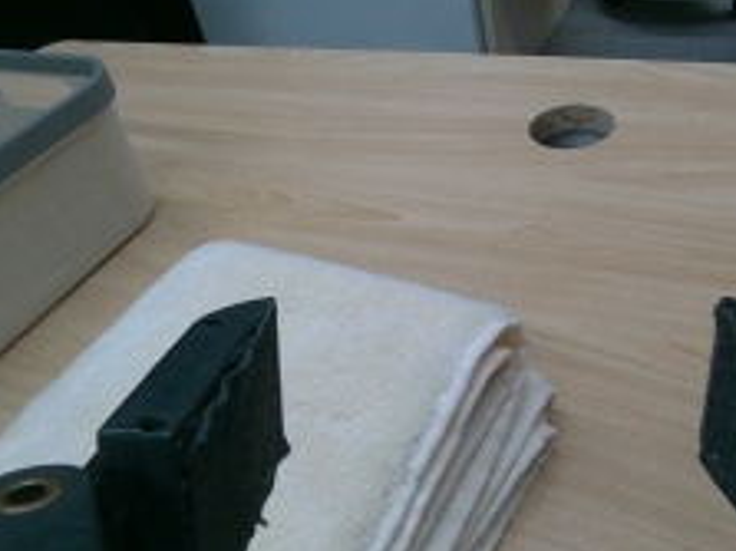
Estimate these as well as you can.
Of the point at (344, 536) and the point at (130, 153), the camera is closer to the point at (344, 536).
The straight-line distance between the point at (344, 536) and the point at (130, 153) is 28 cm.
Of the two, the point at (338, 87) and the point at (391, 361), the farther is the point at (338, 87).
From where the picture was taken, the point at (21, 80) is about 46 cm away.
